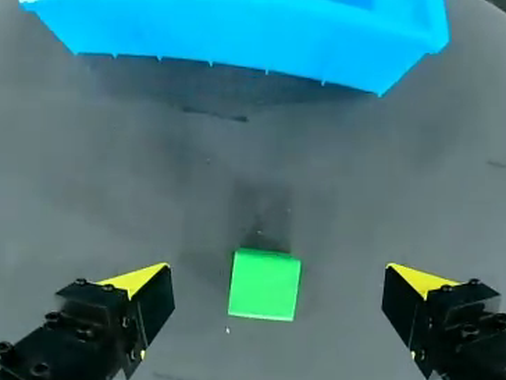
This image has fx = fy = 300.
the green cube at (263, 284) width, estimated:
0.03 meters
